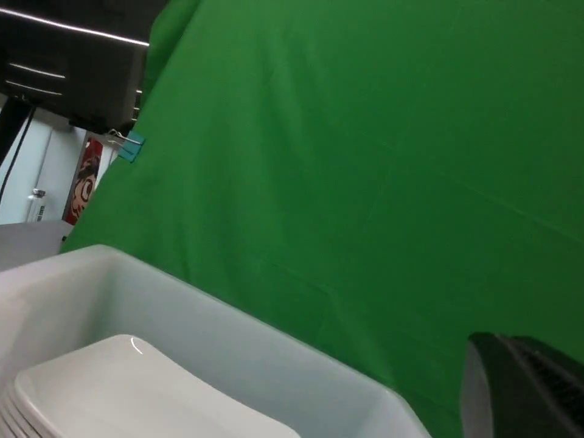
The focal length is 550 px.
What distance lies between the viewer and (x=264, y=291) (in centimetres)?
66.8

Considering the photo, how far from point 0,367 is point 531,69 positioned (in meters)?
0.653

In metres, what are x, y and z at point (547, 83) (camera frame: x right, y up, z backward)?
(0.319, 0.169, -0.686)

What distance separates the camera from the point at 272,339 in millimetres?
624

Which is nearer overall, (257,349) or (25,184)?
(257,349)

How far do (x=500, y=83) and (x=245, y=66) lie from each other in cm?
31.6

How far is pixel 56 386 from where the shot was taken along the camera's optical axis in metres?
0.428

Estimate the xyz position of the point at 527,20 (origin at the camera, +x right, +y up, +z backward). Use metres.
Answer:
(0.291, 0.246, -0.682)

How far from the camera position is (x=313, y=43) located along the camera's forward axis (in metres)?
0.673

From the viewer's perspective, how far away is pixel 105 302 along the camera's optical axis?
1.999 ft

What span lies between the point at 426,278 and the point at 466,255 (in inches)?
2.28

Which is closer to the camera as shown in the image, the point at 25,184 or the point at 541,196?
the point at 541,196

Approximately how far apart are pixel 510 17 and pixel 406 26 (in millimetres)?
130

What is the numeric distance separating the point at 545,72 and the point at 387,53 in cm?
20.0

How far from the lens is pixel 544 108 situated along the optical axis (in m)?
0.686

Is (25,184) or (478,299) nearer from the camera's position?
(478,299)

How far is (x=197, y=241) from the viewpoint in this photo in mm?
667

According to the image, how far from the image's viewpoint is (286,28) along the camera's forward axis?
2.207 ft

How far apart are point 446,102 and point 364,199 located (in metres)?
0.157

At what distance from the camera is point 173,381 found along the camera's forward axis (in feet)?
1.835

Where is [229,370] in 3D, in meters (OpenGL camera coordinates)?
(-0.071, -0.171, -0.619)
